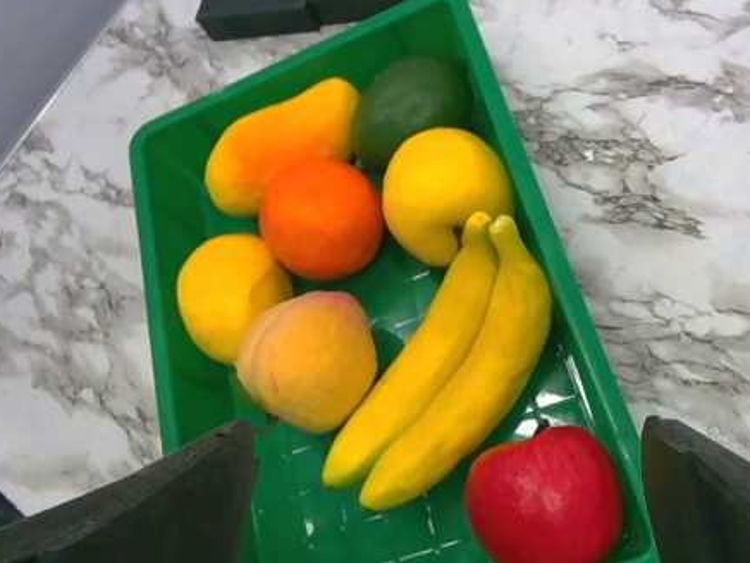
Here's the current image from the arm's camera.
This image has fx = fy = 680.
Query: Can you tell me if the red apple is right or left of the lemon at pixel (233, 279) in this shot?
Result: Right
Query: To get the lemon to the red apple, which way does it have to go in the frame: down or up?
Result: Down
